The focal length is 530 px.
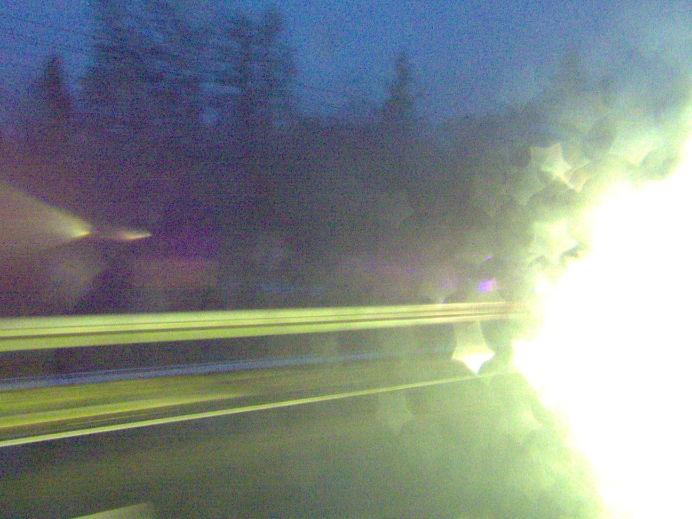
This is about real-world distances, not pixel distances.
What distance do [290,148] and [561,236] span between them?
73.8 ft

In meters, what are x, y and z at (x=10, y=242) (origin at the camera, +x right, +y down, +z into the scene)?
(-27.09, -1.30, 41.02)

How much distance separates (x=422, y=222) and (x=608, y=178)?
15.6 m

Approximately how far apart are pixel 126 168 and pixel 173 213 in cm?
782

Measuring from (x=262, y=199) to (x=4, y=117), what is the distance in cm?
2126

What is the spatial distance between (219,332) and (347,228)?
36520 mm

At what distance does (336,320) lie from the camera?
686 centimetres

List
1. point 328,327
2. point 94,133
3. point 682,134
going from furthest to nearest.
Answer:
point 682,134 → point 94,133 → point 328,327

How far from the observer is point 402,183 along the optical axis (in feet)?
133

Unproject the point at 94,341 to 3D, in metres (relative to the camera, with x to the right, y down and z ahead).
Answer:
(-2.52, 0.79, 5.13)

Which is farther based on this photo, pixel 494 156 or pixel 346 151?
pixel 346 151

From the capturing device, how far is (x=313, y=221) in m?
40.3

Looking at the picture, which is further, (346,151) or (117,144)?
(346,151)

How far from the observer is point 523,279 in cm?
3711

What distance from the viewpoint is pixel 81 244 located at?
37285 mm

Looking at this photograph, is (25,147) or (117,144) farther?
(25,147)

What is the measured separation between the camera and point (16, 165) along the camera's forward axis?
41.3 meters

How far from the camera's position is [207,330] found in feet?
19.2

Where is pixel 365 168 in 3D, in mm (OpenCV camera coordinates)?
(1511, -6820, 41223)

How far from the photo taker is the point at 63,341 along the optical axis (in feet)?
16.5

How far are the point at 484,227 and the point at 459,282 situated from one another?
10904 mm

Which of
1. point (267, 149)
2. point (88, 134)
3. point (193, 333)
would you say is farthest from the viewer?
point (267, 149)

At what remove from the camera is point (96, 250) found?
34.3m
